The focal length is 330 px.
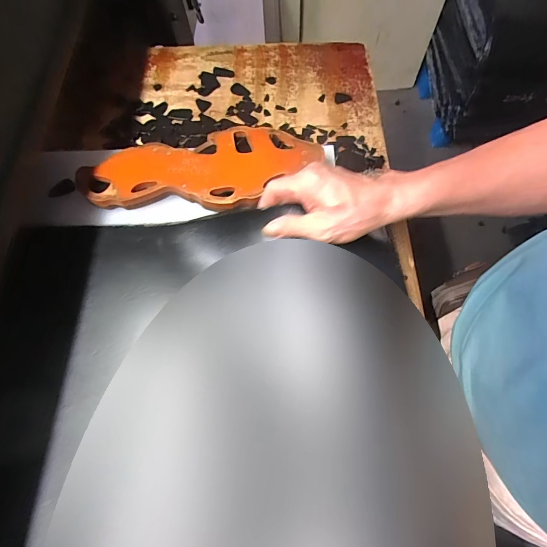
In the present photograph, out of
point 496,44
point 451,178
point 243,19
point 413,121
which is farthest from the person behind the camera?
point 413,121

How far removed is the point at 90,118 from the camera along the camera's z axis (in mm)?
527

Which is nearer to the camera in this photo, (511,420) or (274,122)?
(511,420)

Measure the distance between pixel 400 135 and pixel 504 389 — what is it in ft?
5.36

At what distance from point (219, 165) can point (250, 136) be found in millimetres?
60

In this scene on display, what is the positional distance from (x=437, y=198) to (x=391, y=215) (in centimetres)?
4.5

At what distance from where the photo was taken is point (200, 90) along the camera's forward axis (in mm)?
534

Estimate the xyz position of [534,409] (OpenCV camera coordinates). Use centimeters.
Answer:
(19.0, 9.9, 24.1)

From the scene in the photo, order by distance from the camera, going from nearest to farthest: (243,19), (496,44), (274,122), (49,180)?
1. (49,180)
2. (274,122)
3. (496,44)
4. (243,19)

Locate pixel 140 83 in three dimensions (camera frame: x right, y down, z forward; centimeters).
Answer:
(-21.9, -31.4, 54.6)

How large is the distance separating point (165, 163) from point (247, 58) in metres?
0.28

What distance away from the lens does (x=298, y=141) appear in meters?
0.42

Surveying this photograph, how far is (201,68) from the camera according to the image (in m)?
0.55

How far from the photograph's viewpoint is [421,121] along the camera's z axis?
160.3 cm

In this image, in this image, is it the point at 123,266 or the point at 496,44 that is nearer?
the point at 123,266

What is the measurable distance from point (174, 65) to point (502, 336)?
24.05 inches

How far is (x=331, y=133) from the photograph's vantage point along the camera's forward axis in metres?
0.50

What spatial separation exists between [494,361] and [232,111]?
1.559ft

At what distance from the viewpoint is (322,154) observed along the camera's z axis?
41.3 centimetres

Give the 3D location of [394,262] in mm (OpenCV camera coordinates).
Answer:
(141, -12, 385)

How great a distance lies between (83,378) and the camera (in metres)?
0.34

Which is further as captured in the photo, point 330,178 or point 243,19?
point 243,19

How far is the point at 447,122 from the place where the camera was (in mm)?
1349
